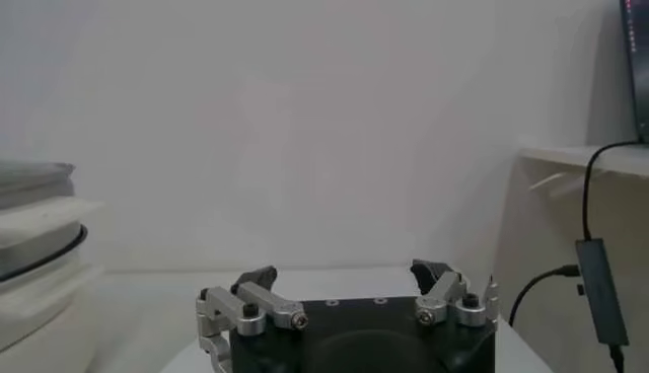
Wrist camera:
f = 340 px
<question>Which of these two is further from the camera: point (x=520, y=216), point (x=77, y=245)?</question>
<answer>point (x=520, y=216)</answer>
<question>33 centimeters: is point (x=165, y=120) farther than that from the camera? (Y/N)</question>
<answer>Y</answer>
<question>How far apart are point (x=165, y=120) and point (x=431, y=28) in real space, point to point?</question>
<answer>46.3 centimeters</answer>
